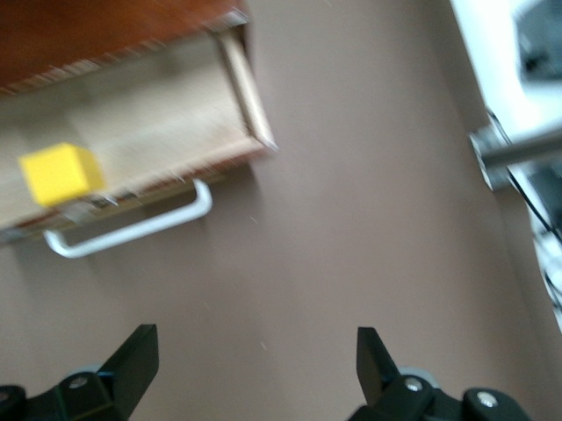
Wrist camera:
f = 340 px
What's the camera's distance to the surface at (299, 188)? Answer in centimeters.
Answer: 51.5cm from the camera.
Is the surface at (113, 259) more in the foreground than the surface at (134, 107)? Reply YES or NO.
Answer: NO
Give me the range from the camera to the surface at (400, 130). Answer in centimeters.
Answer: Estimated at 52.9cm.
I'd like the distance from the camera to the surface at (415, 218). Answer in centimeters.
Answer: Looks like 52.9cm.
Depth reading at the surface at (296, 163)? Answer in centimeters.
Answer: 51.5cm, roughly.
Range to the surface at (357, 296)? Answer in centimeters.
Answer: Around 52.1cm.
